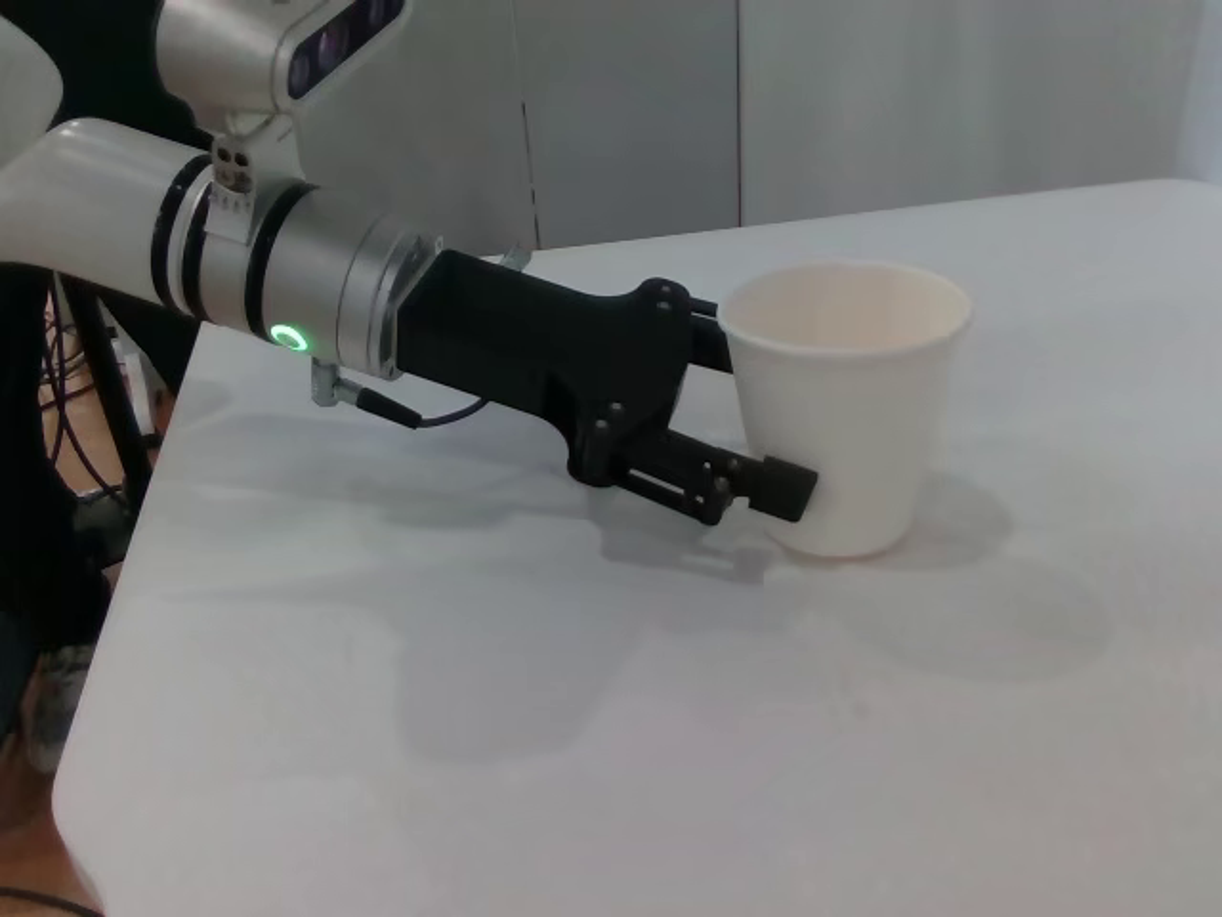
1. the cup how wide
6.4 cm.
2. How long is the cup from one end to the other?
10.1 cm.
